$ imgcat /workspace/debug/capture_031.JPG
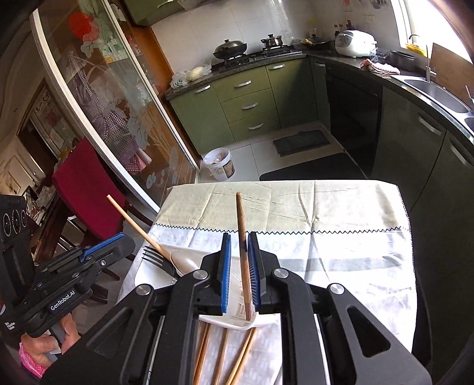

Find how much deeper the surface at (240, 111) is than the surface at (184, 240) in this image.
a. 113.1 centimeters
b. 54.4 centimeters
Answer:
a. 113.1 centimeters
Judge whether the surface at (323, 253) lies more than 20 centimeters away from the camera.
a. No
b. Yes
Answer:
b. Yes
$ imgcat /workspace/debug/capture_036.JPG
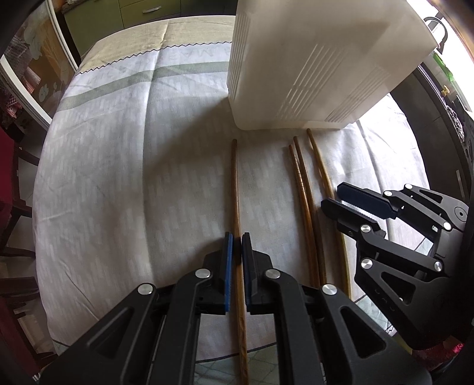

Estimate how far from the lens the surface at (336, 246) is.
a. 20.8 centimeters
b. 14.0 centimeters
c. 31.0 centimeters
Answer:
b. 14.0 centimeters
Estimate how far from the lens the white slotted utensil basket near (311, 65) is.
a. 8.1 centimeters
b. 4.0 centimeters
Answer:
a. 8.1 centimeters
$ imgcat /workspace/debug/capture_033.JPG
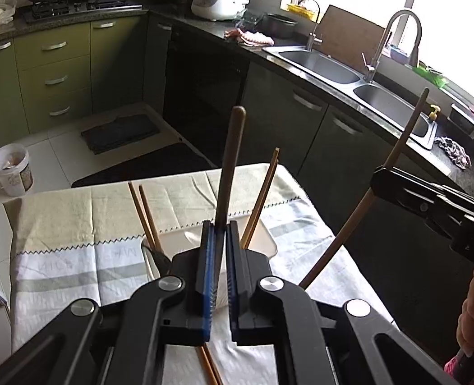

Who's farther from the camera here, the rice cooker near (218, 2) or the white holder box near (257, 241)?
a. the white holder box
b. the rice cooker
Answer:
b. the rice cooker
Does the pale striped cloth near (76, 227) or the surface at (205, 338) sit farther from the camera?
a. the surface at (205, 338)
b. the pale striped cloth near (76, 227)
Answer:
b. the pale striped cloth near (76, 227)
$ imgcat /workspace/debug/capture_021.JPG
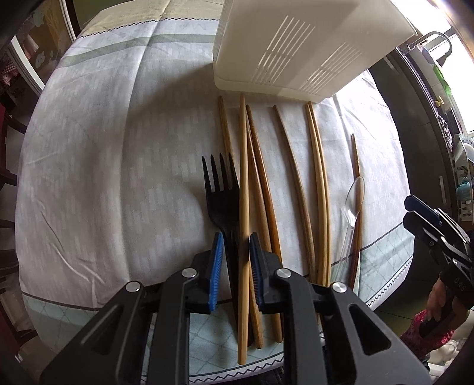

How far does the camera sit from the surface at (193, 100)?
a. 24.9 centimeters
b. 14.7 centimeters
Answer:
b. 14.7 centimeters
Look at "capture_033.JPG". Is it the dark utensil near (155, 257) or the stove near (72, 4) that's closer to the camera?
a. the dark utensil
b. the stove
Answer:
a. the dark utensil
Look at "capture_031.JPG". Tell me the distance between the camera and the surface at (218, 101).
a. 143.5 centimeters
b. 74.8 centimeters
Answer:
a. 143.5 centimeters
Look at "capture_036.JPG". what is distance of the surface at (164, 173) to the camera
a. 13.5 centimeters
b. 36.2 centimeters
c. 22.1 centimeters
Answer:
a. 13.5 centimeters
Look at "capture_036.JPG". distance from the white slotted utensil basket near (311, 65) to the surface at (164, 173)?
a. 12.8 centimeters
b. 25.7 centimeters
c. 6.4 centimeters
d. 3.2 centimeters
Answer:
a. 12.8 centimeters
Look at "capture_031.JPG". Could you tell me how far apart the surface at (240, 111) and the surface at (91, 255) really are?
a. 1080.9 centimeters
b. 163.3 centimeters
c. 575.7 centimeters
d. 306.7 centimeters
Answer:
b. 163.3 centimeters
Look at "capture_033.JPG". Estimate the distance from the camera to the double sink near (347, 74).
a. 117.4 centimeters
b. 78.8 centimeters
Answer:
a. 117.4 centimeters
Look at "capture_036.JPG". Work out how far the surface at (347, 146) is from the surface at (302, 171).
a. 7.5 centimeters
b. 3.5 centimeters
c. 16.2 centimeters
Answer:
a. 7.5 centimeters
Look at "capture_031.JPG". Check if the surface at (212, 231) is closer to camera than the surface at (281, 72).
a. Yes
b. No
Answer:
a. Yes
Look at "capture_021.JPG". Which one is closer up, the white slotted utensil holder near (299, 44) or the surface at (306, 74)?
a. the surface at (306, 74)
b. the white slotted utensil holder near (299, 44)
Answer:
b. the white slotted utensil holder near (299, 44)
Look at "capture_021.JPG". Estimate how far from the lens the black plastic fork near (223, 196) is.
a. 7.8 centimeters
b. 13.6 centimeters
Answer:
b. 13.6 centimeters
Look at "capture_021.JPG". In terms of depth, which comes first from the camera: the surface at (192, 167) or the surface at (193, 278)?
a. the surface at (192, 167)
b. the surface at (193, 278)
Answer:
b. the surface at (193, 278)
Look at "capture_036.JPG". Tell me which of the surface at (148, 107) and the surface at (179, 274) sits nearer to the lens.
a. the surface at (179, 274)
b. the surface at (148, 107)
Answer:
a. the surface at (179, 274)
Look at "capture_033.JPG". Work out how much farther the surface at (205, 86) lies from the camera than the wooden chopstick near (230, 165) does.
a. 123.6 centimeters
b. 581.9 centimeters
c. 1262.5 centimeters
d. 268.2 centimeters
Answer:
a. 123.6 centimeters
